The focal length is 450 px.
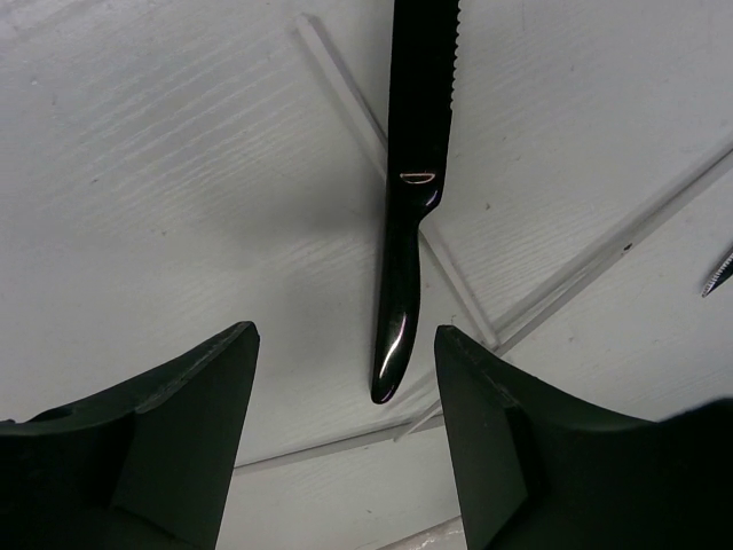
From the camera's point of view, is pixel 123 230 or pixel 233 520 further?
pixel 233 520

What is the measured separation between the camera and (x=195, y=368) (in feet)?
0.330

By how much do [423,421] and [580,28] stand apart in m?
0.174

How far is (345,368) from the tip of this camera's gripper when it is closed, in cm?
5.7

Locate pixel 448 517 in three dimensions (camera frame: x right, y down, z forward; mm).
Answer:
(54, 148, 279)

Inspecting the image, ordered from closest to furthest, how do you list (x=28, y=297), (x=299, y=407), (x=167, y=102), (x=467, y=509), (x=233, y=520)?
(x=467, y=509) → (x=167, y=102) → (x=28, y=297) → (x=299, y=407) → (x=233, y=520)

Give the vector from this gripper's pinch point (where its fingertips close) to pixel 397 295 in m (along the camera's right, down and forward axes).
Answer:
(0.019, -0.012, 0.026)

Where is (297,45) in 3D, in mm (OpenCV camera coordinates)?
(-19, -71, 133)

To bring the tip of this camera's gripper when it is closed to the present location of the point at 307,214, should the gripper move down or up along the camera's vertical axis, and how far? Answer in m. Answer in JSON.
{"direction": "up", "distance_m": 0.041}

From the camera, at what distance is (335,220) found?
0.164 m

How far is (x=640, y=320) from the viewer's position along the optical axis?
0.708 ft

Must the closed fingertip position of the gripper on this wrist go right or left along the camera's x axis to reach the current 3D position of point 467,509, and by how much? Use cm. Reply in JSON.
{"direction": "right", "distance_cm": 3.1}

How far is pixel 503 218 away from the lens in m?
0.175

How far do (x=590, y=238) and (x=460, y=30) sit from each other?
10.1 cm

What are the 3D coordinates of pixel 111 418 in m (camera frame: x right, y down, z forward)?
(-0.038, 0.021, 0.068)

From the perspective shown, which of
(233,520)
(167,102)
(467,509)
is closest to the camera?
(467,509)

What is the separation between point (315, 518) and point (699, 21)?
0.286m

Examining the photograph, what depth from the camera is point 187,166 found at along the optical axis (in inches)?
5.75

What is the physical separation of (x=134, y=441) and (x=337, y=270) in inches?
4.40

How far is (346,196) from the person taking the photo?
160 millimetres

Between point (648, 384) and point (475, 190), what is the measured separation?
0.164 m

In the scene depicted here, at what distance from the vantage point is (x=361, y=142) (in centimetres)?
15.1

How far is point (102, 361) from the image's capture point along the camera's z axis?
18.0 cm

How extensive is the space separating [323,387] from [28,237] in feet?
0.418

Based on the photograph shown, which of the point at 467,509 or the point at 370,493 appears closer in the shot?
the point at 467,509

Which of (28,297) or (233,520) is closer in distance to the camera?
(28,297)

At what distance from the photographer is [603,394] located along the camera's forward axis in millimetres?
241
